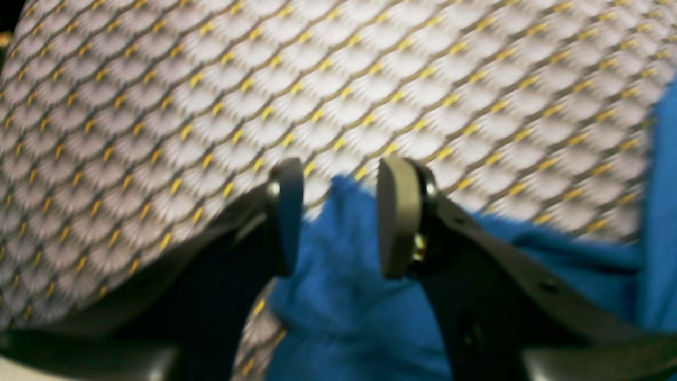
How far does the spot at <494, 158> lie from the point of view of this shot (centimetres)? 20.5 centimetres
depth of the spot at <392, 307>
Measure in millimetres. 194 millimetres
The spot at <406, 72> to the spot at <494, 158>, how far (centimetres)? 8.9 centimetres
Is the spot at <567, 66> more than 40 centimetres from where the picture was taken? No
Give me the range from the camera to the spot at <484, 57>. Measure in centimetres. 21.2 centimetres
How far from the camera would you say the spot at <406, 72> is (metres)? 0.214 metres
